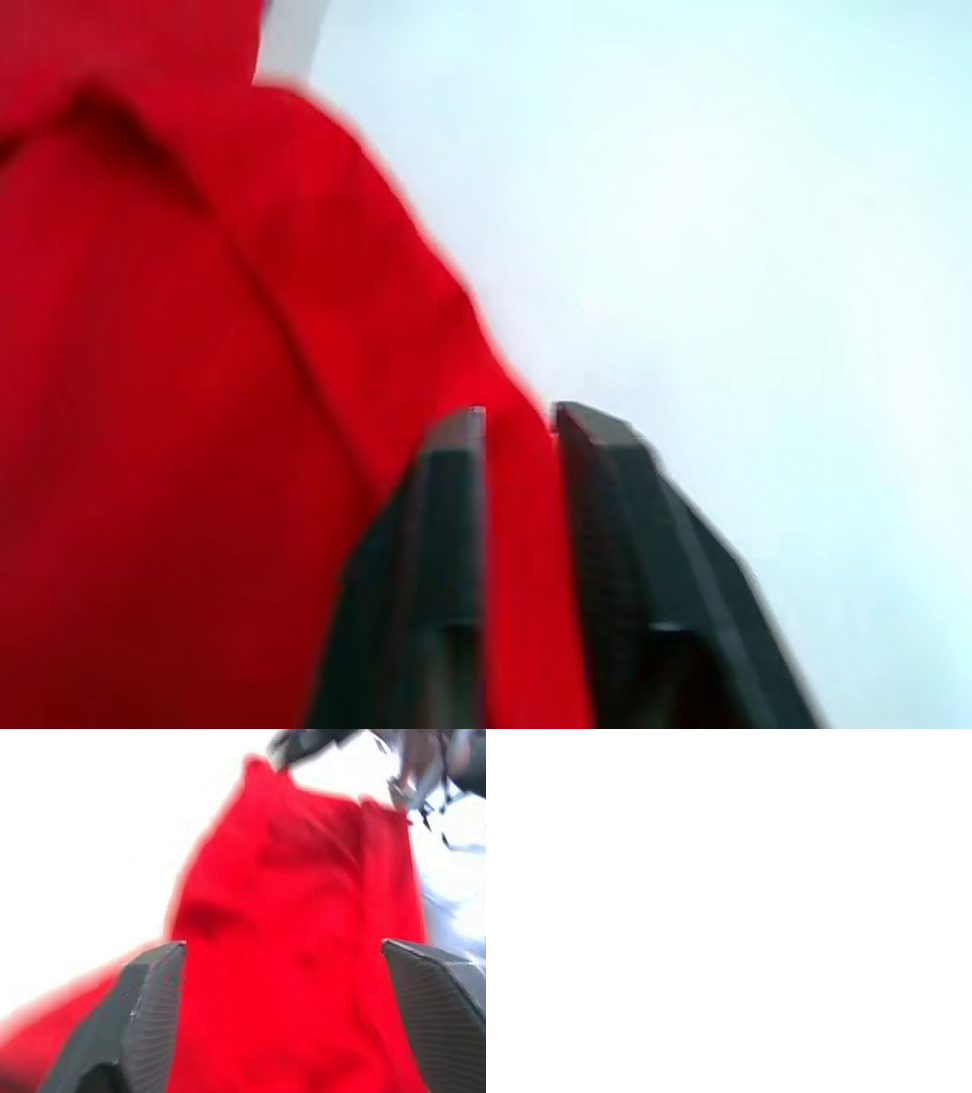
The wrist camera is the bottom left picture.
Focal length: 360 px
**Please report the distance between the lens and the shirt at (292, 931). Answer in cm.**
I'd say 25.8 centimeters.

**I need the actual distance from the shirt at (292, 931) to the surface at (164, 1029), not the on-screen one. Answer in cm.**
Looks like 18.7 centimeters.

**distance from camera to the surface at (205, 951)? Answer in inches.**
Roughly 9.3 inches.

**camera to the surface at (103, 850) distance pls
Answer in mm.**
I'd estimate 276 millimeters.

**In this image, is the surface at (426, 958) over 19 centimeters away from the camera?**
no

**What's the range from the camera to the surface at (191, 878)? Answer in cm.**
26.9 centimeters from the camera.

